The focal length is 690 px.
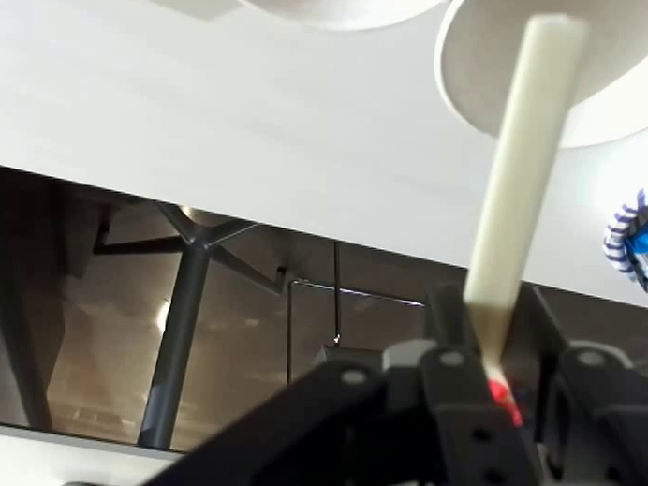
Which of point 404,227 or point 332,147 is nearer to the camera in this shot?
point 332,147

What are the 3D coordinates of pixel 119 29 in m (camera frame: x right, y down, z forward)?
(-0.105, -0.110, 0.361)

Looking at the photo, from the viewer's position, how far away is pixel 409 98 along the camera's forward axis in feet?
1.245

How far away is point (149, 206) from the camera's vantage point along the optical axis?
5.790ft

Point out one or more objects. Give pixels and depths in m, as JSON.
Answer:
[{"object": "spoon", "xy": [528, 155], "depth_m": 0.136}, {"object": "cup", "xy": [626, 52], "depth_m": 0.239}]

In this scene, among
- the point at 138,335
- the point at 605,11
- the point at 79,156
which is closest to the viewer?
the point at 605,11

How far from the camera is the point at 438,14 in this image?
332 millimetres

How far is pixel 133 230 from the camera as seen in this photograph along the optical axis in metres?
1.871

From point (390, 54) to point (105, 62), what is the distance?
155mm

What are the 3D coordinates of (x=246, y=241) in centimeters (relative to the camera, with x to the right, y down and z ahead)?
(-20.1, -0.4, 181.4)

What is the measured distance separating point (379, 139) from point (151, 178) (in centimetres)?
15.7

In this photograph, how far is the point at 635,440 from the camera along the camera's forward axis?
9.4cm

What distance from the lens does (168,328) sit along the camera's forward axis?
1.526 meters

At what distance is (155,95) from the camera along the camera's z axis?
1.306 ft

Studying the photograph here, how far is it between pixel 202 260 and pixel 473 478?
1566mm

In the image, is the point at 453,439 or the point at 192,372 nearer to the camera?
the point at 453,439

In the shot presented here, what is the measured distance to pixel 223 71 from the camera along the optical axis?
378mm

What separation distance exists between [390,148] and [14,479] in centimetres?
109.6
